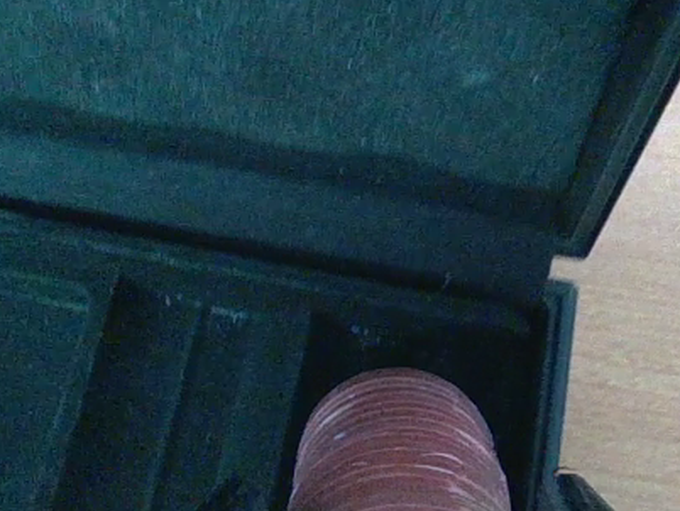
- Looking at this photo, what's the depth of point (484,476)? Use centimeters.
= 8.9
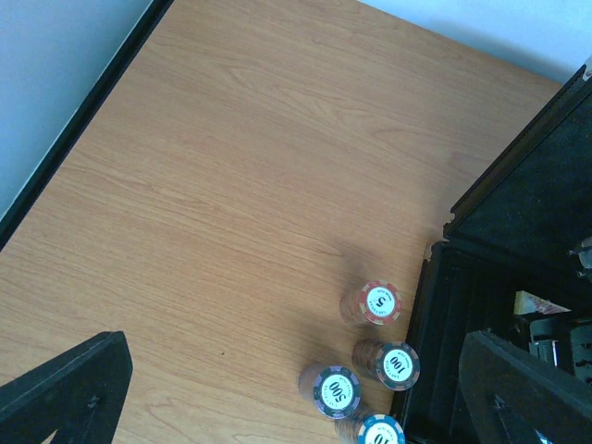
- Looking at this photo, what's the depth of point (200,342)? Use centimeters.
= 35.3
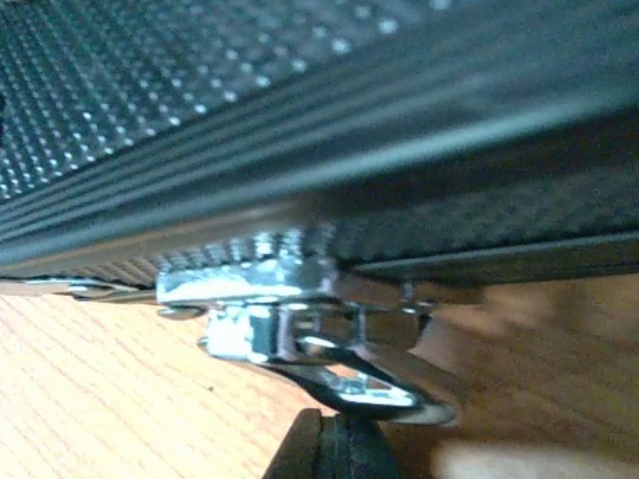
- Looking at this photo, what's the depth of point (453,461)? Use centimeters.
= 8.6
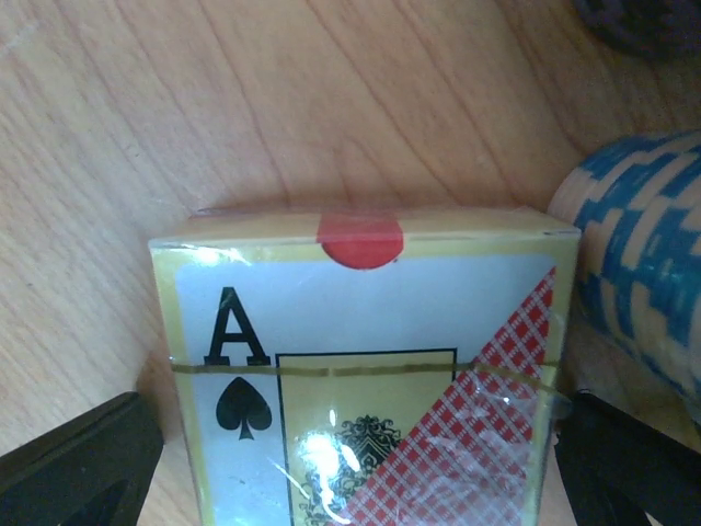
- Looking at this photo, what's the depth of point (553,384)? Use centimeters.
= 7.0
